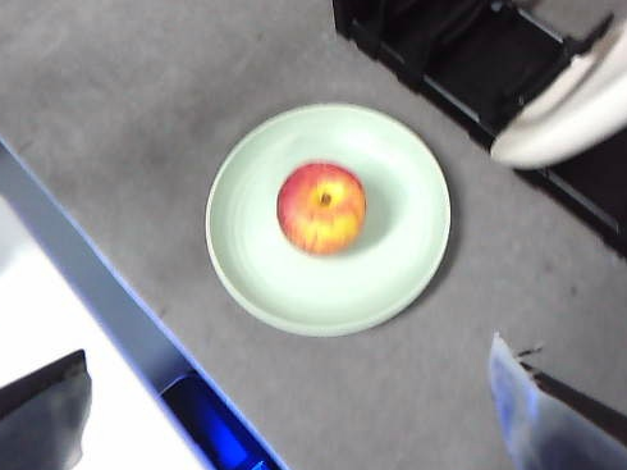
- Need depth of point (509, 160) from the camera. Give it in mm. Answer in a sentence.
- From the viewpoint of this photo, point (509, 160) is 396mm away.
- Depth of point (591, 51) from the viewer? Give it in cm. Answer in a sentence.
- The estimated depth of point (591, 51) from the camera is 40.9cm.
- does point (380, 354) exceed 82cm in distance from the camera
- No
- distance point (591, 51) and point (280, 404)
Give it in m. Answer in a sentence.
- In the real scene, point (591, 51) and point (280, 404) are separated by 0.340m, point to point.
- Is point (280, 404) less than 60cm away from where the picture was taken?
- Yes
